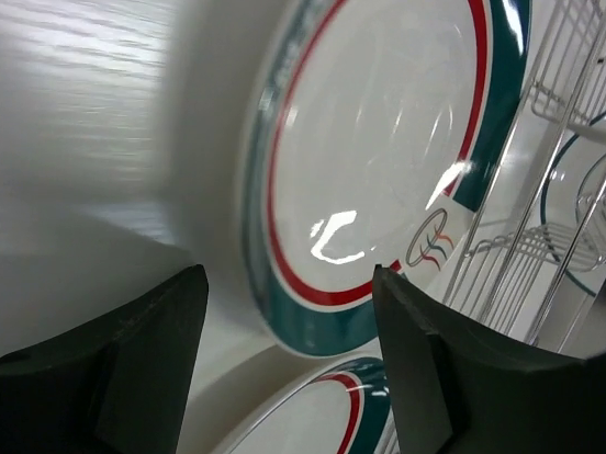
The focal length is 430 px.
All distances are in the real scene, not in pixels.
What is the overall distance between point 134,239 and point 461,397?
0.322ft

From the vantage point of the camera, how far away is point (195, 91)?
119 mm

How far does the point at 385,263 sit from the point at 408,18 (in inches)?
4.90

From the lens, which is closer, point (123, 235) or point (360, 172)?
point (123, 235)

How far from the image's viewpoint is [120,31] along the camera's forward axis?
100 mm

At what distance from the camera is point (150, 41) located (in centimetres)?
10.5

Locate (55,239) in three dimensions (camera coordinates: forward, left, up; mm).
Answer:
(109, 63, -3)

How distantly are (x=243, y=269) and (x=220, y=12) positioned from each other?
89 mm

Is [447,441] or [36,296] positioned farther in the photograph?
[36,296]

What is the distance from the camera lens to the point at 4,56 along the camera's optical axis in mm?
87

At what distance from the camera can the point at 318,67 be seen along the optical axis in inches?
5.77

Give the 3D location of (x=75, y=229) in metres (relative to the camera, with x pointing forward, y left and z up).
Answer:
(0.112, 0.059, -0.001)

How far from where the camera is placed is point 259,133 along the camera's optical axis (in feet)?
0.46

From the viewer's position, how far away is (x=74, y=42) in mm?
95

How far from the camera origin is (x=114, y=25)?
0.10 metres

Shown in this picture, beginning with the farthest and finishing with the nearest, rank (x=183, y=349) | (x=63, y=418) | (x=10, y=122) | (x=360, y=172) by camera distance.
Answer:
(x=360, y=172), (x=183, y=349), (x=10, y=122), (x=63, y=418)

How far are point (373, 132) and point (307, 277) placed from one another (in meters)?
0.07

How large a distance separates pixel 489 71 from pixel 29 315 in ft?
0.75

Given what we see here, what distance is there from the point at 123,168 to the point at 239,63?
4.5 cm

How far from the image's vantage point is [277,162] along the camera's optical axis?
0.491 feet

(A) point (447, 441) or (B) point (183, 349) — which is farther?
(B) point (183, 349)

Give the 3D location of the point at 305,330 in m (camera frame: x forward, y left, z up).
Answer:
(0.200, -0.001, -0.048)

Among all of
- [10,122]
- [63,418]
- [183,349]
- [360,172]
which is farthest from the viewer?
[360,172]
